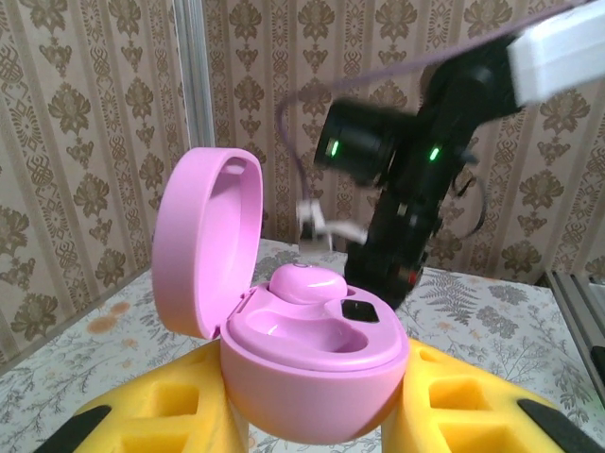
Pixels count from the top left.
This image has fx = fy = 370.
Next, the distance between the open pink charging case at (312, 359) and the surface at (491, 219). No need to be exact. Tell me briefly. It's about 717 millimetres.
what depth is the open pink charging case at (312, 359) at
No need to be exact. Tell me briefly. Close to 61 millimetres.
What distance separates the surface at (460, 156) from the camera? No need to be exact. Tell me briefly. The surface at (460, 156) sits about 317 millimetres away.
What's the as-the-crow-flies distance from the surface at (482, 201) to the surface at (460, 156)? No need to be exact. Tell me briefly. That's roughly 394 millimetres.
Is the surface at (182, 314) nearer to the camera than the surface at (482, 201), or the other way round? Tell me briefly. It's the surface at (182, 314).
Find the distance between the surface at (112, 77) and the surface at (423, 260). No need to be exact. Tell me briefly. Roughly 563 millimetres.
Order the surface at (258, 39) and the surface at (423, 260) by distance to the camera: which is closest? Tell me briefly. The surface at (423, 260) sits closer.
Can you tell how far the surface at (112, 77) is from the camera? No need to be exact. Tell me briefly. It's 595 millimetres away.
